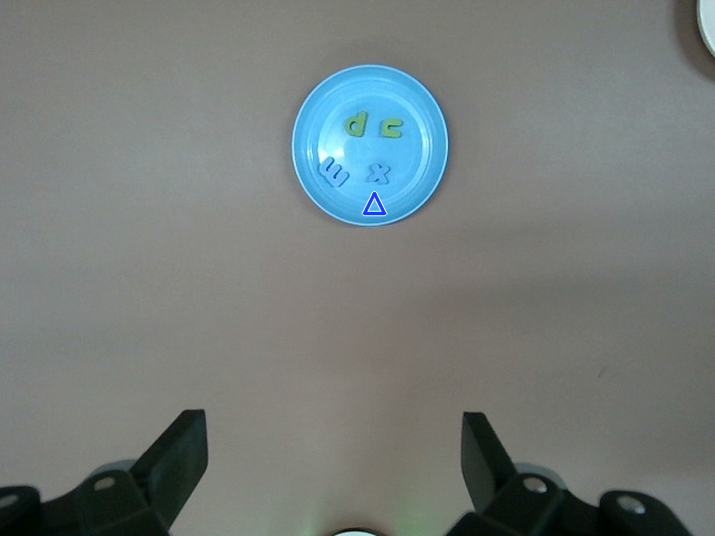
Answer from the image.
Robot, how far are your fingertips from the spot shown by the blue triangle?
17.6 inches.
